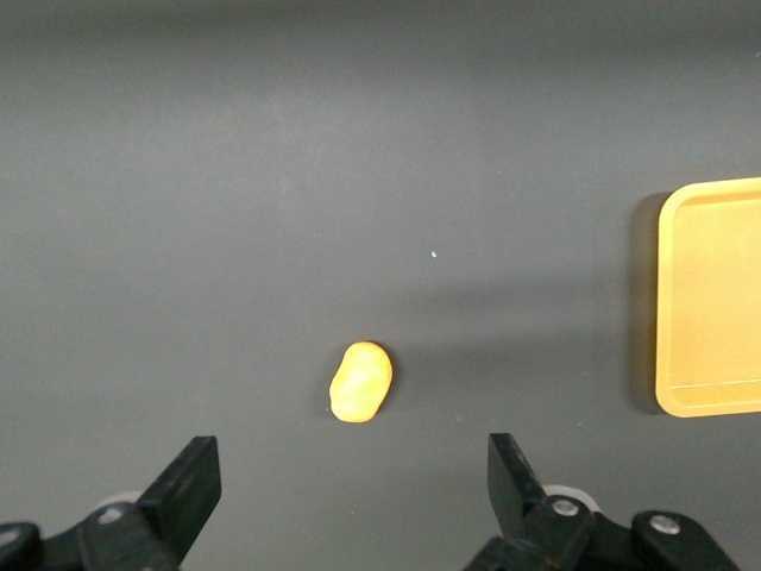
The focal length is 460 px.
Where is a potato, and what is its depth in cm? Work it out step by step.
Pixel: (360, 382)
Opposite edges: (344, 421), (380, 344)
Apparent size = √((380 - 344)² + (421 - 344)²) = 85 px
True size ≈ 9.5 cm
Distance = focal length × true size / apparent size = 460 × 9.5 / 85 = 51.4 cm
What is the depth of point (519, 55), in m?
0.48
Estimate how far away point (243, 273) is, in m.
0.53
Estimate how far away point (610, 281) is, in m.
0.52
